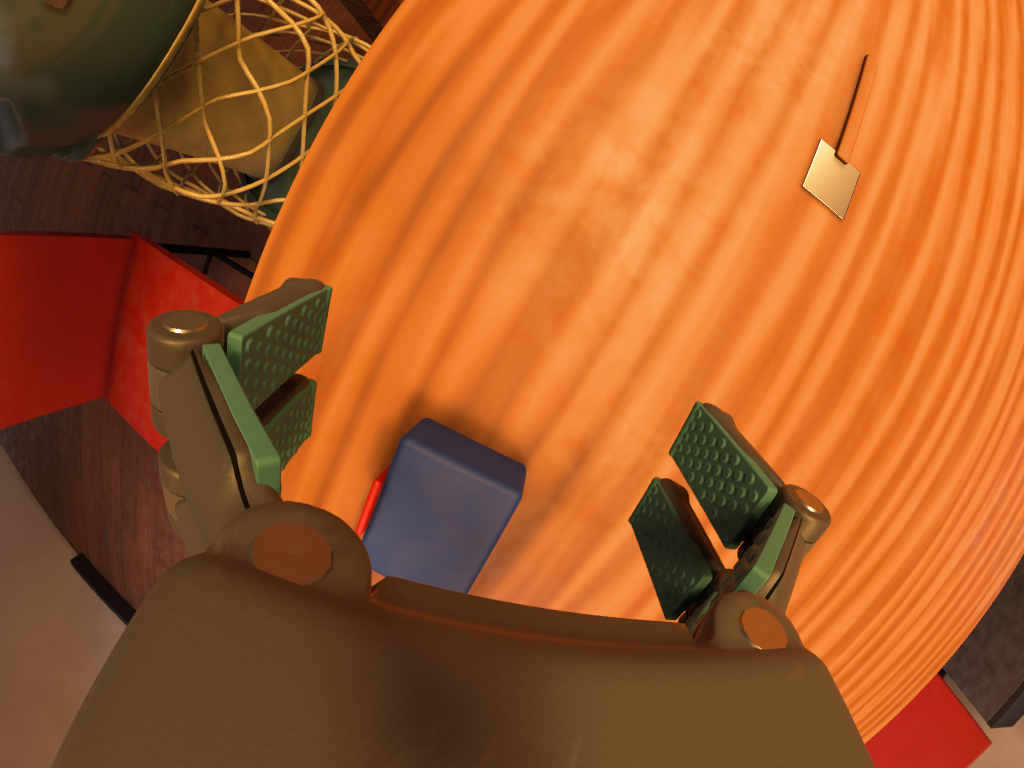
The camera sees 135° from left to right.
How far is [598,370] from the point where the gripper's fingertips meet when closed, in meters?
0.193

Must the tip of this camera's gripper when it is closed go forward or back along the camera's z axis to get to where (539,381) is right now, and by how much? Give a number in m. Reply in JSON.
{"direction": "forward", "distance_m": 0.186}

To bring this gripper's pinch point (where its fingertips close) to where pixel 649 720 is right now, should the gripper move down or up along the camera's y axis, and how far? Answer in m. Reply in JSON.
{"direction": "down", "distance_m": 0.018}

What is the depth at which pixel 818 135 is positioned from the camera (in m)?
0.252

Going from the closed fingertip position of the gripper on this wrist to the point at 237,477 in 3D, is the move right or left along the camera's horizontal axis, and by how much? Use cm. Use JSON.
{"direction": "left", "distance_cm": 2.9}

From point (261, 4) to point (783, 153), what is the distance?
188.0 cm

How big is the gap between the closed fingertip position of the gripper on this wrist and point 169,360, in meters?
0.091

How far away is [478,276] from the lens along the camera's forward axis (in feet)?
0.999

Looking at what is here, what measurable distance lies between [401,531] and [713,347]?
0.263m

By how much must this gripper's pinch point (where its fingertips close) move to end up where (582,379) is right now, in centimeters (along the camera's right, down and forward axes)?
(5.5, -1.4, 18.3)

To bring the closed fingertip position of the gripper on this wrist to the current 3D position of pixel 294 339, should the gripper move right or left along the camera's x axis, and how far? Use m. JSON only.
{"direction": "left", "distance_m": 0.048}

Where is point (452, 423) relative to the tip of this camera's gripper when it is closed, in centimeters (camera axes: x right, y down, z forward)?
(-4.1, 2.0, 19.9)

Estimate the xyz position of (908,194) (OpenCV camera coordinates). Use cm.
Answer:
(35.9, -17.2, 24.8)

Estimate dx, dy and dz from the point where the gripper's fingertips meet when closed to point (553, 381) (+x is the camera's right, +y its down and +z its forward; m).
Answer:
(0.034, -0.012, 0.185)

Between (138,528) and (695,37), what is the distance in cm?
259.0

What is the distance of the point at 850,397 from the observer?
0.290m

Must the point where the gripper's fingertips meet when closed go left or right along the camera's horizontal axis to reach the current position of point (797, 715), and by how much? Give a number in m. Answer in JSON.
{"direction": "right", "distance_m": 0.034}

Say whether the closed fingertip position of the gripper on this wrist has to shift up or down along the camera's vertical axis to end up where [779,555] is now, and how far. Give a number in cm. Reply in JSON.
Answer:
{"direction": "down", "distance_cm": 2.0}

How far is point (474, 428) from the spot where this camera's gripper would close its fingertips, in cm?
20.1

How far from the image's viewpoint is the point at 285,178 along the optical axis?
918 millimetres
